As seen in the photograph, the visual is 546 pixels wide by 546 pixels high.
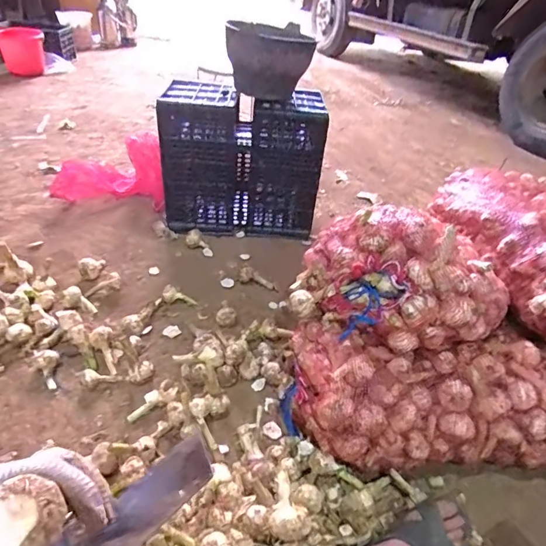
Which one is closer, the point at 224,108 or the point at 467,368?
the point at 467,368

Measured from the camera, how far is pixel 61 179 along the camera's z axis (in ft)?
5.04

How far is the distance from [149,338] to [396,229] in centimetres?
66.4

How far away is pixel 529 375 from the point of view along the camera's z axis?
0.81 m

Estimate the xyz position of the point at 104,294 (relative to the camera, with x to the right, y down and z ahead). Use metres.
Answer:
(-0.464, 0.061, 1.196)

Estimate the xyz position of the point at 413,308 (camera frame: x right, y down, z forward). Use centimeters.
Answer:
(24.9, 6.4, 76.7)

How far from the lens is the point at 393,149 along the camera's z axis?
85.63 inches

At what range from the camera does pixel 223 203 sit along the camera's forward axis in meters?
1.45

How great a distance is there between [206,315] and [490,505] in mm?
758

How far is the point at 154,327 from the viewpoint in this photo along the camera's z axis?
1121 mm

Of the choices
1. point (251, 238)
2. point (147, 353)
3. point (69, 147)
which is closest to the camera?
point (147, 353)

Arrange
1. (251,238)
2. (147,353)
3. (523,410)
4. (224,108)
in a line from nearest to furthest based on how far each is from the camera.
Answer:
(523,410) < (147,353) < (224,108) < (251,238)

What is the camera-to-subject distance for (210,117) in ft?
4.32

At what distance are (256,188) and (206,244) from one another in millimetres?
249

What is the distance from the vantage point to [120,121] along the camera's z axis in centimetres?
222.6

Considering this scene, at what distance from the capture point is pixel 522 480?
0.88m

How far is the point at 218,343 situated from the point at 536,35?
8.043ft

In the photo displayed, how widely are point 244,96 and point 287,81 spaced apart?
0.460 ft

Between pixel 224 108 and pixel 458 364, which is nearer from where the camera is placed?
pixel 458 364

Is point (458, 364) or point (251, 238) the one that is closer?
point (458, 364)

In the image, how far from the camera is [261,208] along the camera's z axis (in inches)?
57.87

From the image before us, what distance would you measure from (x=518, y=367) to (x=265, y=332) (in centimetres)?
55.6

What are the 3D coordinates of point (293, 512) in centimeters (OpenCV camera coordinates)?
(3.1, 37.0, 66.7)
